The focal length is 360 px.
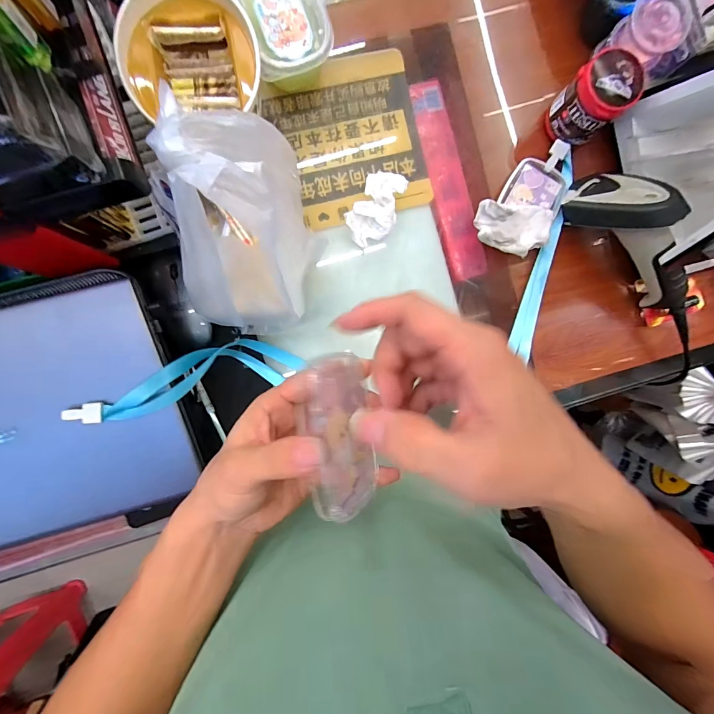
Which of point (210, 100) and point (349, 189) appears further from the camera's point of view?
point (349, 189)

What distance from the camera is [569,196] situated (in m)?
0.430

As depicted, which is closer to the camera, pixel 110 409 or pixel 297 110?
pixel 110 409

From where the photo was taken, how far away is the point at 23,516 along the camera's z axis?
1.417 feet

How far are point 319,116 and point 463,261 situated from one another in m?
0.268

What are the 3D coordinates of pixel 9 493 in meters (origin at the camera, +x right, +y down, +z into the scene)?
(-0.403, 0.158, 0.413)

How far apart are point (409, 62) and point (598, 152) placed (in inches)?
10.75

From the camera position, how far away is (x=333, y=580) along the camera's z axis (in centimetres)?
23.0

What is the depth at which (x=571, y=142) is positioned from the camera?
0.435 m

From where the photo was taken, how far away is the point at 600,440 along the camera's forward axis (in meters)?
1.209

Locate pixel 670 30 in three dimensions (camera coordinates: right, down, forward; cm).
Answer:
(31.5, -32.7, 35.8)

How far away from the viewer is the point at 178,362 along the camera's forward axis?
14.48 inches

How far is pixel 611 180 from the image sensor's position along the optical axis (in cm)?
40.0

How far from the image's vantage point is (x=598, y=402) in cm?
131.7

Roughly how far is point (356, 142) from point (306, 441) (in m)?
0.417

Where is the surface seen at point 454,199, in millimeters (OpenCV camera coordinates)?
(134, -218, 491)

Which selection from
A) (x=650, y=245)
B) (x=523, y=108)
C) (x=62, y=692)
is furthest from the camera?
(x=523, y=108)

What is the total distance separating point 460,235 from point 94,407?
0.480 metres

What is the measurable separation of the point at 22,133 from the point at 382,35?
445mm

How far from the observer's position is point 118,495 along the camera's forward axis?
1.613ft

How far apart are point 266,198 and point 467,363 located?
5.80 inches

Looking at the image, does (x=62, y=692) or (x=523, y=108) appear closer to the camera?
(x=62, y=692)

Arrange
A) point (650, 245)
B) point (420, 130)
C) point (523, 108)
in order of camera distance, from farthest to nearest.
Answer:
point (420, 130)
point (523, 108)
point (650, 245)
